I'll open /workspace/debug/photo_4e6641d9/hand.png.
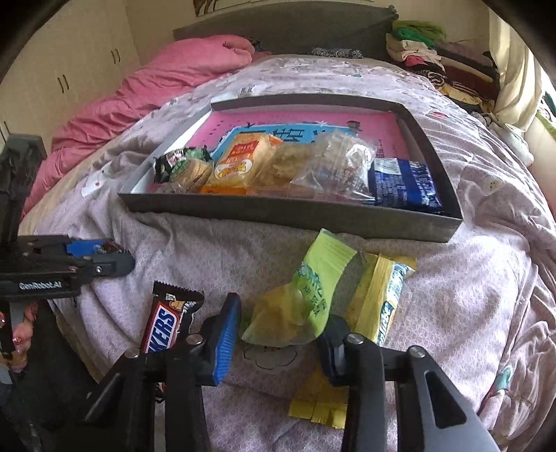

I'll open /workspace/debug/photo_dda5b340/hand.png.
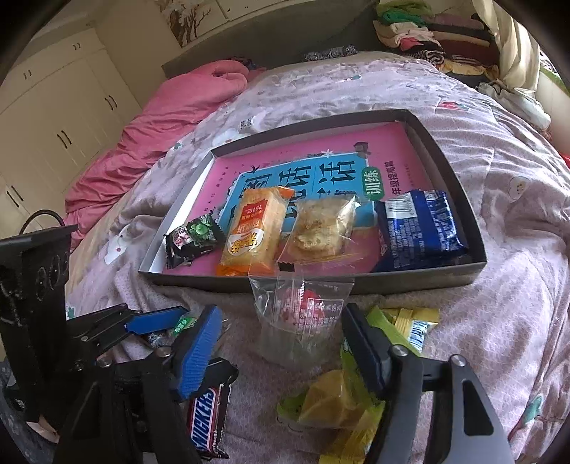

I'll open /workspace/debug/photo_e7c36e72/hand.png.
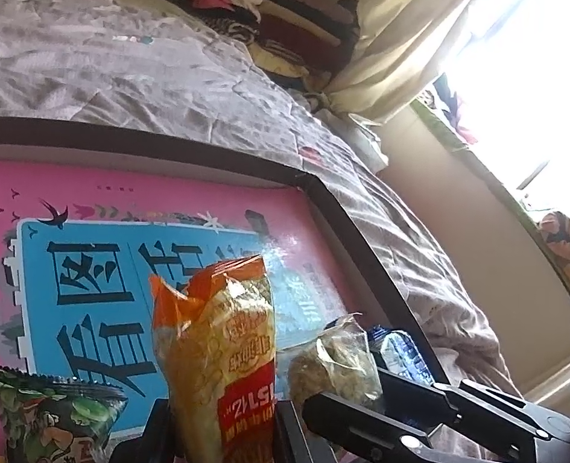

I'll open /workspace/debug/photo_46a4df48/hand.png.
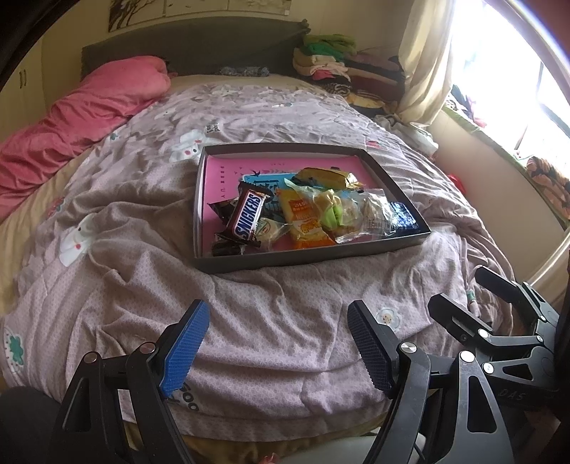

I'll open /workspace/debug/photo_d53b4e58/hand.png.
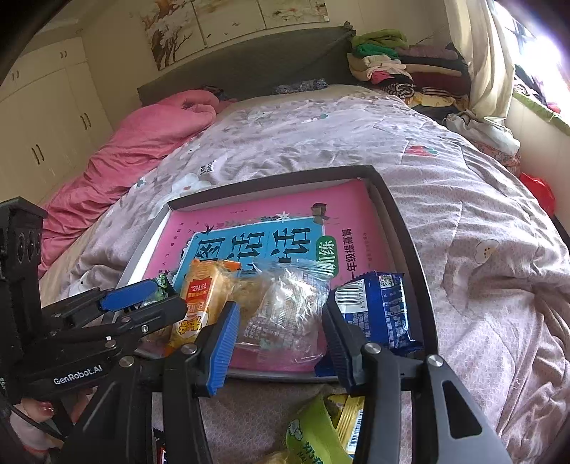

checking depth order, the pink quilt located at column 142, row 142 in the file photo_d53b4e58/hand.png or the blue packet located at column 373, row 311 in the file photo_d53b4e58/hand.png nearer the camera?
blue packet
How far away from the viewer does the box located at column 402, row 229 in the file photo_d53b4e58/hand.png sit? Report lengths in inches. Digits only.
6.6
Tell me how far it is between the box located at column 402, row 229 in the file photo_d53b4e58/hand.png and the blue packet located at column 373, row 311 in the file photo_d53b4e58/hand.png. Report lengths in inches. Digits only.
3.2
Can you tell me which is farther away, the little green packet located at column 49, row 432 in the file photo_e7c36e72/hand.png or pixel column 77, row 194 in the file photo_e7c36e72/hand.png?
pixel column 77, row 194 in the file photo_e7c36e72/hand.png
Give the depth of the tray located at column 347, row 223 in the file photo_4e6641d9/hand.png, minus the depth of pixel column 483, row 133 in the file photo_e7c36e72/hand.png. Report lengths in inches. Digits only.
-77.8
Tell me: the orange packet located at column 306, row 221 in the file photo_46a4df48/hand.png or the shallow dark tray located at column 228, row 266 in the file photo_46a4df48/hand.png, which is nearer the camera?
shallow dark tray
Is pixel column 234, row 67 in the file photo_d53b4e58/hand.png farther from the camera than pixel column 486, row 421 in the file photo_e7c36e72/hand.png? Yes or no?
yes
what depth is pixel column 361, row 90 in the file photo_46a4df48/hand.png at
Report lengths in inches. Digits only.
54.8
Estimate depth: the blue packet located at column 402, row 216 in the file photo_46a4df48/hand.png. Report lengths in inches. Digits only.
10.6
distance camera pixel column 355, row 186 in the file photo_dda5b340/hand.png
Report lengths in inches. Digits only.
7.7
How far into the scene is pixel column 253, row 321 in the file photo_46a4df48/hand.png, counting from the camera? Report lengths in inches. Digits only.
7.4
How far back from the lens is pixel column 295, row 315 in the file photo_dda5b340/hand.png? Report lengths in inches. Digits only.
4.2
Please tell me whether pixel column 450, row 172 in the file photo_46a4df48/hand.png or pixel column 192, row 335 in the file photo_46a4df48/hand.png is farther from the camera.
pixel column 450, row 172 in the file photo_46a4df48/hand.png
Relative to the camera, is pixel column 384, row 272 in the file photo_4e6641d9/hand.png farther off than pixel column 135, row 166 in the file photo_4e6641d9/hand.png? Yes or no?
no
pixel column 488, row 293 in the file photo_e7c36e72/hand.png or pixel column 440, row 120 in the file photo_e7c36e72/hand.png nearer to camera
pixel column 488, row 293 in the file photo_e7c36e72/hand.png
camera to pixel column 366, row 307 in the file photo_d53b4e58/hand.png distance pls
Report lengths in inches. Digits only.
5.2
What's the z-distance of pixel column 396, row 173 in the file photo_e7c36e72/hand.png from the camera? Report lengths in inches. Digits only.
71.9
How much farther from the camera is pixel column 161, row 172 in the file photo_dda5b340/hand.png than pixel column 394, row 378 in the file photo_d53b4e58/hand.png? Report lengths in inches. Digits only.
15.3
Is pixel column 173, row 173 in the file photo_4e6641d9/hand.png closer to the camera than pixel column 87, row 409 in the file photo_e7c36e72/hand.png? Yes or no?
no
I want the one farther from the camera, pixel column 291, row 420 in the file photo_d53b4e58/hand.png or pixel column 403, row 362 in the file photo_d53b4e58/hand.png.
pixel column 291, row 420 in the file photo_d53b4e58/hand.png
